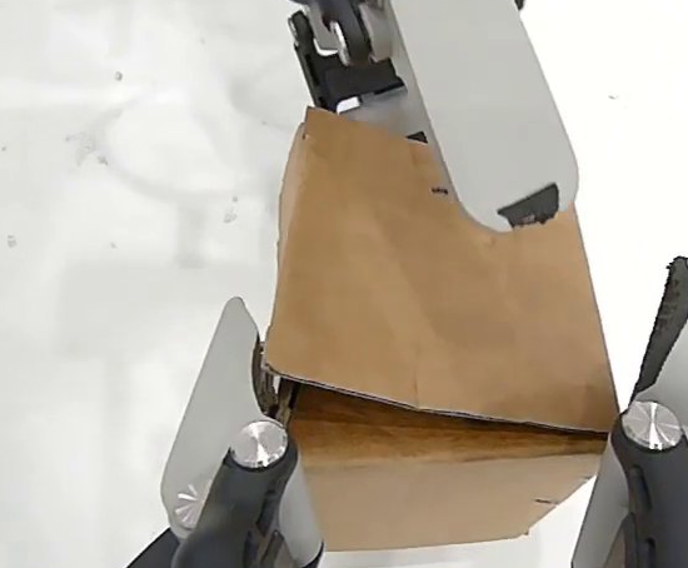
Relative to the camera, the carton located at (432, 292) sits at a depth of 13 centimeters.
Relative to the camera, the point at (105, 432) sits at a depth of 23 centimeters.
Relative to the camera, the point at (494, 486) sits at a depth of 13 centimeters.
Relative to the camera, the point at (588, 98) sits at a depth of 32 centimeters.
Relative to the camera, the point at (502, 482) sits at a depth of 13 centimeters.
Relative to the camera, the point at (223, 528) sits at a depth of 8 centimeters.
Checking the point at (445, 227) against the point at (150, 158), the one with less depth is the point at (445, 227).
